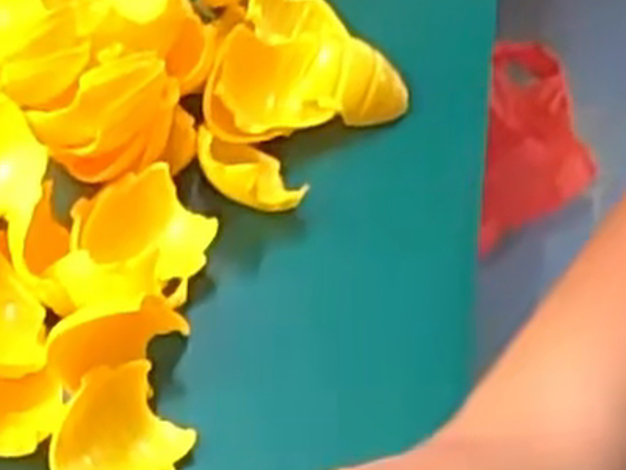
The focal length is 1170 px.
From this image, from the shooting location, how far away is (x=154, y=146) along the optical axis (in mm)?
407

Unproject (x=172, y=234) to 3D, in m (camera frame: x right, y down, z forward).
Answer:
(-0.047, 0.000, 0.387)

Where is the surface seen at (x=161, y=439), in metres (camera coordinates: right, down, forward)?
(-0.046, 0.063, 0.353)

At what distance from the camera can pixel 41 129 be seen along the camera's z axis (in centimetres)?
37.8

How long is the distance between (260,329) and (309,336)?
27 mm

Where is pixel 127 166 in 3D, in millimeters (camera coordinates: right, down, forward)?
(-63, -23, 396)

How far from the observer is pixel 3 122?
0.374 metres

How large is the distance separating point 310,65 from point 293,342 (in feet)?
0.334

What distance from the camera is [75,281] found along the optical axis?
358 mm

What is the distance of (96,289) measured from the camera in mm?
352

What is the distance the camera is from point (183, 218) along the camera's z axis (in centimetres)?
39.0

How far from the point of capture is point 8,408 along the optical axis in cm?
35.6

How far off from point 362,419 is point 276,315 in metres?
0.061

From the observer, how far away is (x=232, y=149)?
42.4 centimetres

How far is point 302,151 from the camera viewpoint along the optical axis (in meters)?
0.434
